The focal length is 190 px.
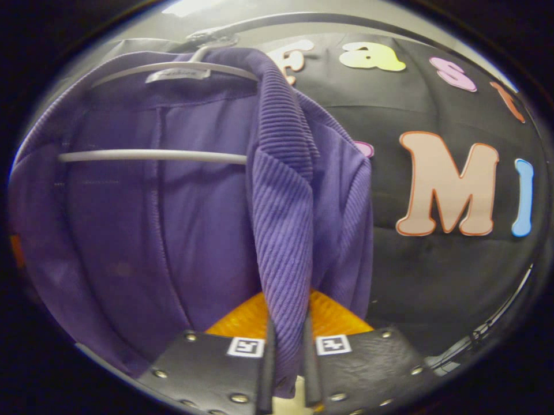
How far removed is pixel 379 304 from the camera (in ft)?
1.314

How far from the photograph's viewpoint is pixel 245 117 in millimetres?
129

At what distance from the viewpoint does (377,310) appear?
1.316 feet

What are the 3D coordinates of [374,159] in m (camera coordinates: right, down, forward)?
(0.249, -0.141, 0.409)

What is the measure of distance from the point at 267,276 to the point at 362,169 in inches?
5.18

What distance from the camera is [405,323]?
13.79 inches

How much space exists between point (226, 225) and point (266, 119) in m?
0.084

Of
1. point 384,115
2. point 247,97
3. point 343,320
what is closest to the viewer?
point 343,320

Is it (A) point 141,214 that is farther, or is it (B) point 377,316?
(B) point 377,316

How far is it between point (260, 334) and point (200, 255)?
7.6 centimetres

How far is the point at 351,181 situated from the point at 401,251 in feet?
1.252

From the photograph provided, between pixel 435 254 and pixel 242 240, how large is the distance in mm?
507

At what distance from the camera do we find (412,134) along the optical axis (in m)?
0.325

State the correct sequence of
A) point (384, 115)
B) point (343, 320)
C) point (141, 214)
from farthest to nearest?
point (384, 115), point (141, 214), point (343, 320)

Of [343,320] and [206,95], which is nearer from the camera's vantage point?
[343,320]

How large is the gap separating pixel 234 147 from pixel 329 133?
0.283 feet

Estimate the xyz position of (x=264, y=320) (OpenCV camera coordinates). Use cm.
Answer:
(-0.9, 7.5, 8.9)

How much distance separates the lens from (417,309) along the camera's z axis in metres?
0.341

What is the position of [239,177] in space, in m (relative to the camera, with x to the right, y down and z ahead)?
(-0.027, -0.025, 0.129)

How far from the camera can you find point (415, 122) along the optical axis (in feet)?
1.096

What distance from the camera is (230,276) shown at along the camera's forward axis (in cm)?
12.8

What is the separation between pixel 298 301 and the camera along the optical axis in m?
0.092

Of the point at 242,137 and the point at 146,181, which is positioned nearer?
the point at 146,181
